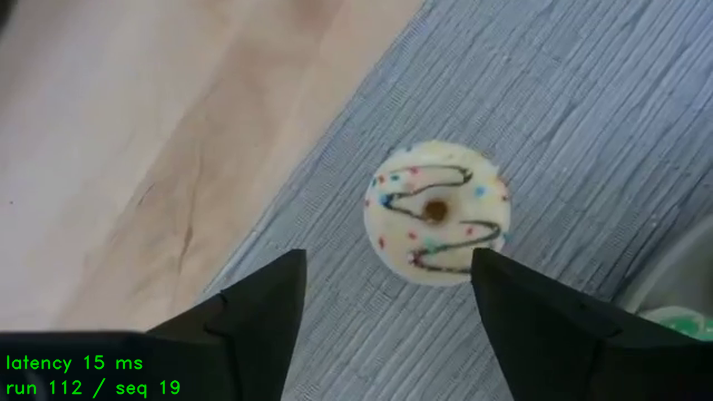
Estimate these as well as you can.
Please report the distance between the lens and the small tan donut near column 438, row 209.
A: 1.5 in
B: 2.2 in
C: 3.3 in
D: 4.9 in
D: 4.9 in
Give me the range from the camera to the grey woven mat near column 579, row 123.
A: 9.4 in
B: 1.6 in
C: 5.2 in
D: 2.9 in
C: 5.2 in
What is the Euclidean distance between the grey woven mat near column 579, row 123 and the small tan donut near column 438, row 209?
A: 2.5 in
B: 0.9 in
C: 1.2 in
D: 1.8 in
A: 2.5 in
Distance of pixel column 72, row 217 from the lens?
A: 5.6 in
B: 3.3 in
A: 5.6 in
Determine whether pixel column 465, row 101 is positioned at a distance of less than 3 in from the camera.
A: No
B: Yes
A: No
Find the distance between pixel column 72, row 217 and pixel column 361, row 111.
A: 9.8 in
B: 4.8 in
B: 4.8 in
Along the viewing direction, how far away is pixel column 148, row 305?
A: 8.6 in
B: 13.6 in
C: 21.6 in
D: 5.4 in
D: 5.4 in
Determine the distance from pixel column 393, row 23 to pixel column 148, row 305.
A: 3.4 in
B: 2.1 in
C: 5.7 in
C: 5.7 in
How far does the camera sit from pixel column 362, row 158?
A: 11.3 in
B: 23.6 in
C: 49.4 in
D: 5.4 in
D: 5.4 in
